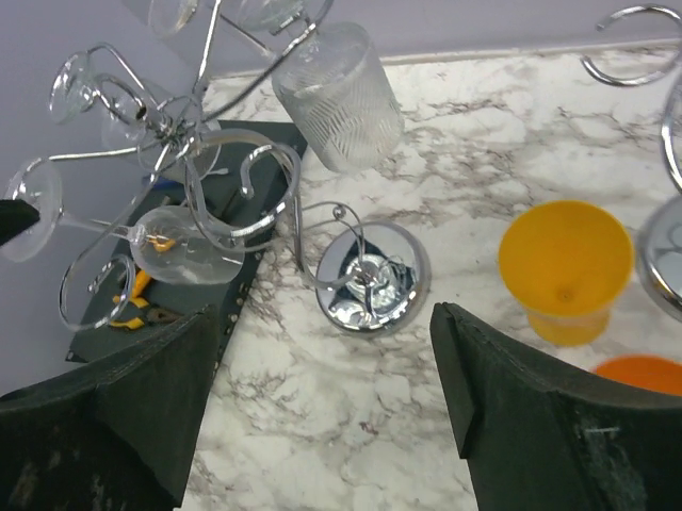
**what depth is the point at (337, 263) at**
546 millimetres

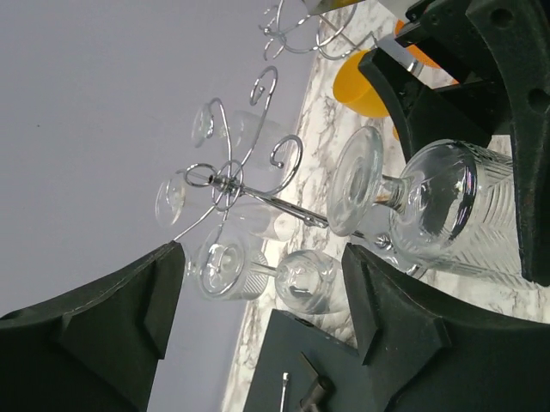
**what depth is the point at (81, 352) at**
75 millimetres

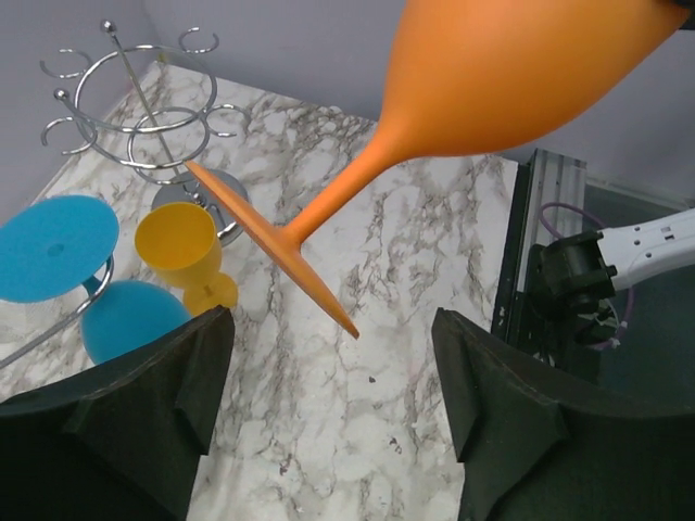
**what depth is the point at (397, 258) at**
645 millimetres

